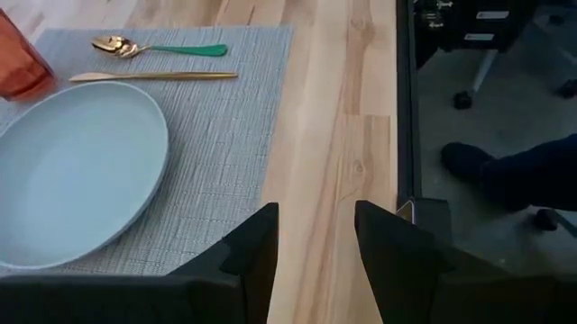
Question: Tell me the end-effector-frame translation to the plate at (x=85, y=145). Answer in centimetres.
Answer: Left by 22.9 cm, down by 3.0 cm and forward by 19.8 cm

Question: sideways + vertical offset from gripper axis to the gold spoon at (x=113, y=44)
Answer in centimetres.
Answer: Left by 23.5 cm and up by 7.4 cm

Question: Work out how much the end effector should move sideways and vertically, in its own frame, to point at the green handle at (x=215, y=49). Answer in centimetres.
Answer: Left by 10.4 cm and up by 6.6 cm

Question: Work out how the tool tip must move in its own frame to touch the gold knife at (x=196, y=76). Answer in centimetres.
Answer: Left by 12.1 cm, up by 3.7 cm and forward by 25.8 cm

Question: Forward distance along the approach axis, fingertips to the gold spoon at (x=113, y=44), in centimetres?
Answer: 29.6 cm

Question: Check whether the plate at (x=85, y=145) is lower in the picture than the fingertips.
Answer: No

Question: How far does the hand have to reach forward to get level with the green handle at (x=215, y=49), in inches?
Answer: 11.3 in

